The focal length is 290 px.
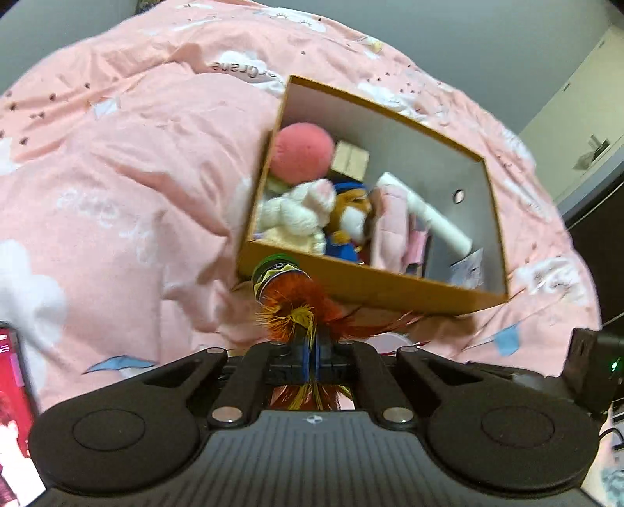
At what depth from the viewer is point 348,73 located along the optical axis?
0.537m

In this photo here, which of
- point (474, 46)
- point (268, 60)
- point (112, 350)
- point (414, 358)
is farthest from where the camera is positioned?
point (474, 46)

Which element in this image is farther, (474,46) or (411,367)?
(474,46)

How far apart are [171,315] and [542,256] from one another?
62.5cm

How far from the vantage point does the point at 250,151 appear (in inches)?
11.41

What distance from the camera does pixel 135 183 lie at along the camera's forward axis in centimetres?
17.6

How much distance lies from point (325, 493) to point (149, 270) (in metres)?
0.172

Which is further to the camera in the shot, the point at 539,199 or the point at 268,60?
the point at 539,199

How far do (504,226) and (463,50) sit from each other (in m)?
1.916

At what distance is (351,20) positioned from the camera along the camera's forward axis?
1419mm

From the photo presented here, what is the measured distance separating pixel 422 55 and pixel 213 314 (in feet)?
7.185

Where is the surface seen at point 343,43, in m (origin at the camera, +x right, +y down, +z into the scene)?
(0.088, -0.694, 0.721)

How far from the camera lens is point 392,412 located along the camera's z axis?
6.2 centimetres

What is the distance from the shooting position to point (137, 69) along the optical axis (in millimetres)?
335

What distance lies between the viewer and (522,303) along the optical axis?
0.325 meters

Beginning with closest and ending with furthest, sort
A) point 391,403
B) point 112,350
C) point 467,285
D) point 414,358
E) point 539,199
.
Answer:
point 391,403
point 414,358
point 112,350
point 467,285
point 539,199

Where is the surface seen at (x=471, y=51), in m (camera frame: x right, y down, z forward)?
(1.127, -1.532, 1.452)

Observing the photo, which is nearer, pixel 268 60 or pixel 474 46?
pixel 268 60

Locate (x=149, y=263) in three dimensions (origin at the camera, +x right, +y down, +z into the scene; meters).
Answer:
(-0.108, 0.000, 0.168)

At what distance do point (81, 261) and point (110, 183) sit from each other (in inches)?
2.35

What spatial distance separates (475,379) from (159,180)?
0.226m

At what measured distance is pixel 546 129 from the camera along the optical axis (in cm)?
164.1

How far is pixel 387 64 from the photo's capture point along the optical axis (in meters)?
0.737
